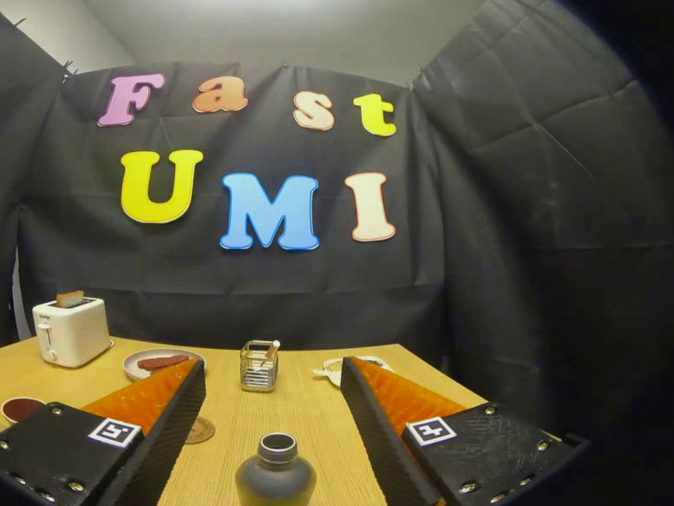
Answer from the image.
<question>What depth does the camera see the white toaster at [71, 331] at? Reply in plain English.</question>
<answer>In this image, the depth of the white toaster at [71, 331] is roughly 39.6 cm.</answer>
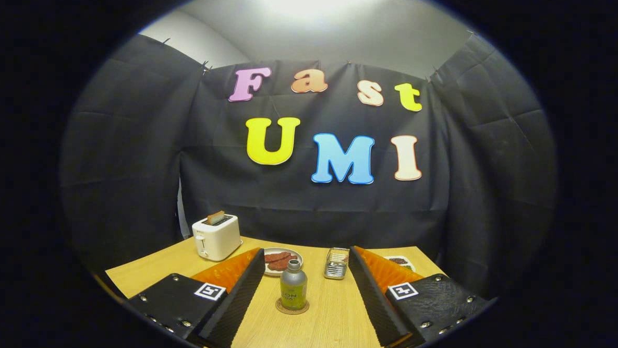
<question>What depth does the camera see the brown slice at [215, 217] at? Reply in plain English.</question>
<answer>In this image, the depth of the brown slice at [215, 217] is roughly 59.6 cm.</answer>
